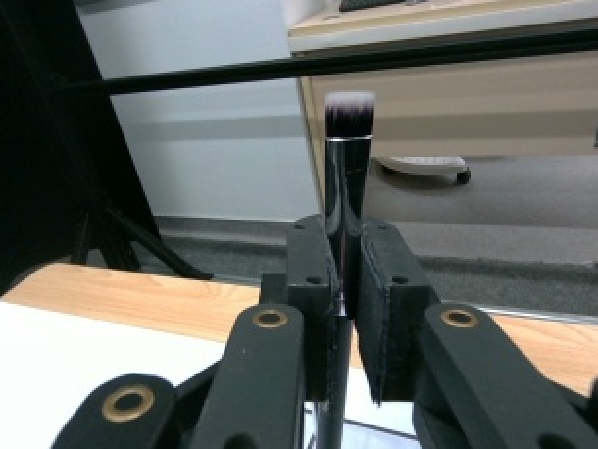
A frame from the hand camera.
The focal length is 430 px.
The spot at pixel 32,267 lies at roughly 141.7cm from the camera.
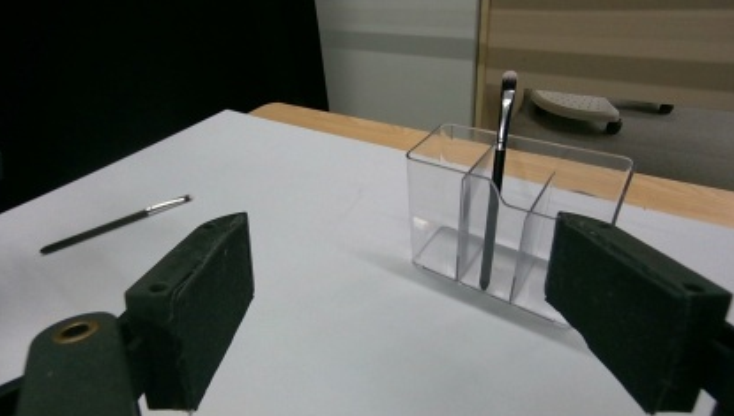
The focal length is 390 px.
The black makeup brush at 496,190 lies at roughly 23.0cm from the camera.
